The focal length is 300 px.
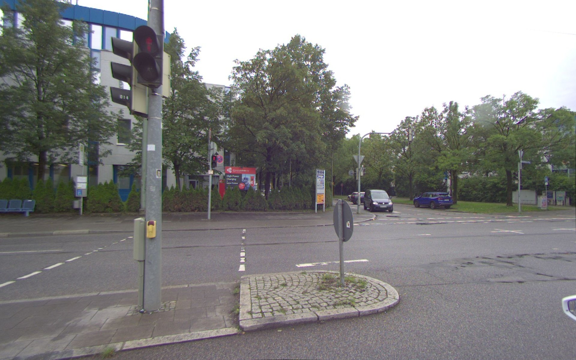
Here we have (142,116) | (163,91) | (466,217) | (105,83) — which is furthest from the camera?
(466,217)

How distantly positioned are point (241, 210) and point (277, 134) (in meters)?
4.93

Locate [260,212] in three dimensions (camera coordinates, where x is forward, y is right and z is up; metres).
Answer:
(17.74, -1.79, -1.73)

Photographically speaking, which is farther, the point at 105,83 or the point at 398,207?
the point at 398,207

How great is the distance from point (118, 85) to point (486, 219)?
18.5 meters

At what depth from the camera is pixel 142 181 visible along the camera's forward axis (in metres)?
3.55

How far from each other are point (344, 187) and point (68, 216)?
214ft

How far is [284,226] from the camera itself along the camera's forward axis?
502 inches

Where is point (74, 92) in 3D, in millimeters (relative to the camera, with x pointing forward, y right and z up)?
(14307, -10431, 4153)

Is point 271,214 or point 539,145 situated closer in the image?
point 271,214

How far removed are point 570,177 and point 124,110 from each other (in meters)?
43.0

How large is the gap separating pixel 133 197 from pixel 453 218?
58.7 feet

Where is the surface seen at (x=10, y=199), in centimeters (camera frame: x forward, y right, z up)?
(1425, -1351, -81)

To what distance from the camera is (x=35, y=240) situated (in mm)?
8790

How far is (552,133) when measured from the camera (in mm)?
27884

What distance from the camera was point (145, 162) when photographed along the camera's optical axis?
352cm

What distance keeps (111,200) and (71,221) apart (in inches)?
128

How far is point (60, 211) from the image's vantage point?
590 inches

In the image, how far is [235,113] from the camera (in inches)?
634

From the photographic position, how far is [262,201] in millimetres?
18324

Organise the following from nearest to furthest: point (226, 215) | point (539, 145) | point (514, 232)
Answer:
point (514, 232)
point (226, 215)
point (539, 145)

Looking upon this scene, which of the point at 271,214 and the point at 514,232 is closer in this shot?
the point at 514,232

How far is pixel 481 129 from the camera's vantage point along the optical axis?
98.9 ft
